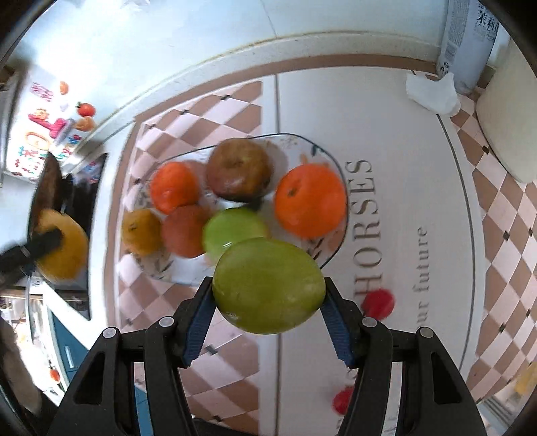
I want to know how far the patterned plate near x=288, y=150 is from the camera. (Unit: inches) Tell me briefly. The camera is 8.1 inches from the patterned plate near x=288, y=150.
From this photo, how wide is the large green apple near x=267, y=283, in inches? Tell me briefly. It measures about 2.3 inches.
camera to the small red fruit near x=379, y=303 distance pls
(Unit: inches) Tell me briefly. 5.9 inches or so.
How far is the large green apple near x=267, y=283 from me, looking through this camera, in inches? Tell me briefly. Roughly 3.6 inches.
